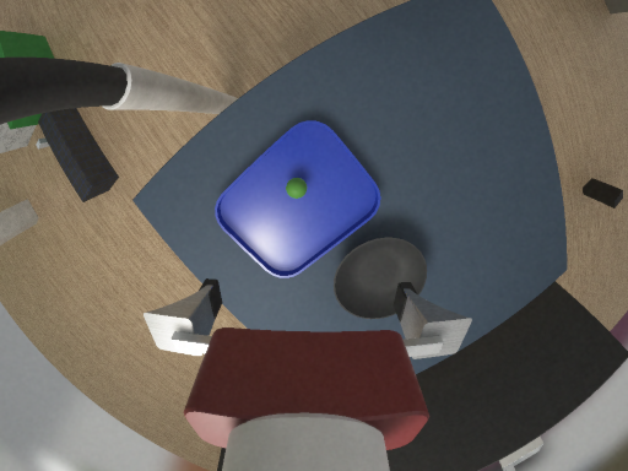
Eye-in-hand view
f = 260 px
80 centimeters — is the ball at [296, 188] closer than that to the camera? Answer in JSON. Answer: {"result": true}
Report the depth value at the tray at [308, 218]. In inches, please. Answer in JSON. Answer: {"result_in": 17.7}
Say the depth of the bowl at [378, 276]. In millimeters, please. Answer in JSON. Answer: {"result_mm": 498}
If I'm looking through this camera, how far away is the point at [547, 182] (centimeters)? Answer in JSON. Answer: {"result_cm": 42.4}
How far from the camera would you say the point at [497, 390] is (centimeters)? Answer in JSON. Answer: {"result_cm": 52.6}
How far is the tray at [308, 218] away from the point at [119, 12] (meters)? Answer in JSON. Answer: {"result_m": 1.685}
